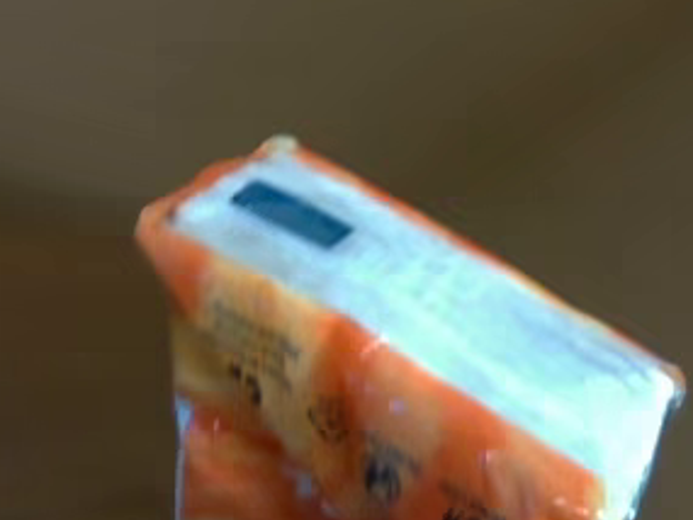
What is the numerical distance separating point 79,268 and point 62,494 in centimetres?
10.5

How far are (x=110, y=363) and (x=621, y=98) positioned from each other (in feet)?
1.213

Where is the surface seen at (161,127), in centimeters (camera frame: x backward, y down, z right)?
(-34.7, -5.4, -7.5)

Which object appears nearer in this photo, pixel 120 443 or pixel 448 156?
pixel 120 443

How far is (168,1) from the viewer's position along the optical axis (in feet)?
0.943

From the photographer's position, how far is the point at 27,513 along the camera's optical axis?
0.840ft

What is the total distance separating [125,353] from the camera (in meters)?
0.333

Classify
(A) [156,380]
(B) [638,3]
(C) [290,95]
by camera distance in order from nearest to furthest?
(A) [156,380] < (C) [290,95] < (B) [638,3]

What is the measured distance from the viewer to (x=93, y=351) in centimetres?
32.0

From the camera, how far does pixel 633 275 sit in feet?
1.720

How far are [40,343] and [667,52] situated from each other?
0.406 m

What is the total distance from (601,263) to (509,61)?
167 mm

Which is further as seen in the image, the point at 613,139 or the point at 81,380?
the point at 613,139

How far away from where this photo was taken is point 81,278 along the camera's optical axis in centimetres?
34.1

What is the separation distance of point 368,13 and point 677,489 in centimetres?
37.5

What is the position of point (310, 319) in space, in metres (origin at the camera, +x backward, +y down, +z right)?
(-0.083, 0.006, -0.003)

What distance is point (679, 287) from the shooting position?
507mm

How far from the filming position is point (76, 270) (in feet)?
1.118

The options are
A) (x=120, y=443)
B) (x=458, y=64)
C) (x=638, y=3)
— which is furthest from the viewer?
(x=638, y=3)

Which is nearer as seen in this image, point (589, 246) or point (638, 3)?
point (638, 3)

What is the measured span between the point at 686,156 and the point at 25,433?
0.422 m

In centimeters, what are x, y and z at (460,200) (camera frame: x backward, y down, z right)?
(-58.0, -4.3, 8.6)

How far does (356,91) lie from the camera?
39.7cm
